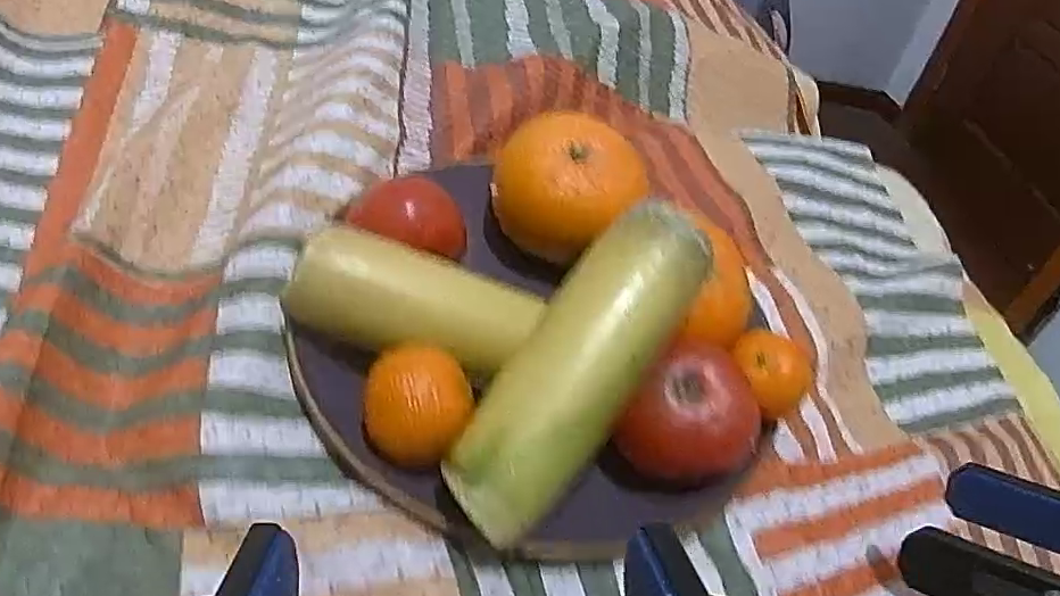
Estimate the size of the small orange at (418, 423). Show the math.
Real size ≈ 3.7 cm
Edges: (418, 344), (418, 468)
Size in the image = 468 - 344 = 124 px
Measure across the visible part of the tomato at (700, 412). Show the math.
Real size ≈ 4.6 cm
Edges: (656, 481), (733, 361)
Size in the image = √((733 - 656)² + (481 - 361)²) = 143 px
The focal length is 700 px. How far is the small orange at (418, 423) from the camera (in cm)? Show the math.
Depth = focal length × real size / size in the image = 700 × 3.7 / 124 = 20.9 cm
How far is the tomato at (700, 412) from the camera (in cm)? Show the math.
Depth = focal length × real size / size in the image = 700 × 4.6 / 143 = 22.5 cm
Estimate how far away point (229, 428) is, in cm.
21.8
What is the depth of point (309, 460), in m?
0.219
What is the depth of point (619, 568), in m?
0.214
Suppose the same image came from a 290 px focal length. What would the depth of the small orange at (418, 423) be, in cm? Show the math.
Depth = focal length × real size / size in the image = 290 × 3.7 / 124 = 8.7 cm
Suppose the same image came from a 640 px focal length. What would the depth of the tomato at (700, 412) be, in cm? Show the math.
Depth = focal length × real size / size in the image = 640 × 4.6 / 143 = 20.6 cm
